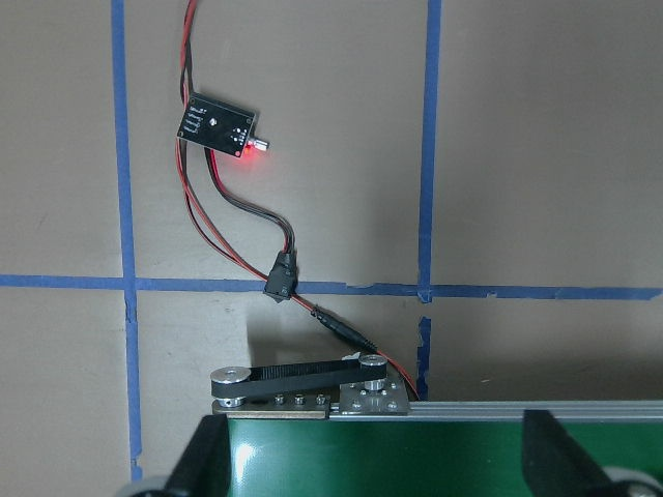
What's the z-distance of the spot at (49, 341) from the camera?
Roughly 0.402 metres from the viewpoint.
What is the distance between the camera and the spot at (393, 153)?
Depth: 0.373 metres.
Given 0.2 metres, is the spot at (442, 255) nearer the camera than that? (yes/no)
No.
Could you estimate how far the spot at (162, 266) is from the camera?
Around 0.390 metres.
which one is more distant the spot at (271, 373) or the spot at (97, 374)
The spot at (97, 374), I'd say.
Taking depth into account, what's the distance between the spot at (507, 88) and the spot at (97, 374)?
Around 0.404 metres.
